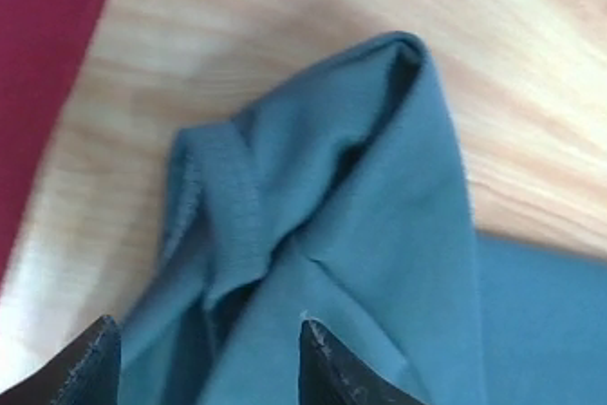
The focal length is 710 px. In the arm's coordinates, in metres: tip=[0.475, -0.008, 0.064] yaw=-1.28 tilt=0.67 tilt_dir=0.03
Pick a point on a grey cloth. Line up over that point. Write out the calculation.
Grey cloth: pixel (318, 207)
Spot straight below the gripper: (179, 296)
Error right in the picture ≈ 0.038 m
Error up in the picture ≈ 0.023 m
Picture right, in the arm's axes = (cos(yaw), sin(yaw)) = (cos(-1.28), sin(-1.28)) = (0.287, -0.958)
Picture up, in the arm's axes = (-sin(yaw), cos(yaw)) = (0.958, 0.287)
Move = error right * picture right + error up * picture up = 0.038 * (0.287, -0.958) + 0.023 * (0.958, 0.287) = (0.033, -0.030) m
Target = tip + move = (0.475, -0.008) + (0.033, -0.030) = (0.508, -0.038) m
Length of the move = sqrt(0.033^2 + (-0.030)^2) = 0.045 m
Lined up already (within 0.02 m)? 0.045 >= 0.02, so no
